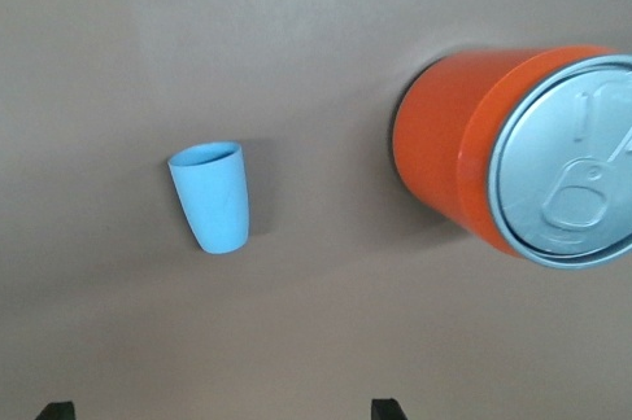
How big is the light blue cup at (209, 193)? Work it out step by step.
Actual span ≈ 12.1 cm
Edge pixels: (204, 144), (217, 252)
Span in pixels = √((217 - 204)² + (252 - 144)²) = 109 px
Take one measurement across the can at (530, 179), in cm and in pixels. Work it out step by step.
Actual span ≈ 17.3 cm
Edge pixels: (530, 48), (530, 258)
Span in pixels = 258 - 48 = 210 px
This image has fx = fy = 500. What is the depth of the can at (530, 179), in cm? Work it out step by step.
Depth = focal length × actual span / span in pixels = 500 × 17.3 / 210 = 41.2 cm
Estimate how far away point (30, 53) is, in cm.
51.6
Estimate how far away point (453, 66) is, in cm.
49.4
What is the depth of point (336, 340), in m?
0.65
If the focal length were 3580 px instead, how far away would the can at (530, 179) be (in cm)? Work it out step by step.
Depth = focal length × actual span / span in pixels = 3580 × 17.3 / 210 = 294.9 cm
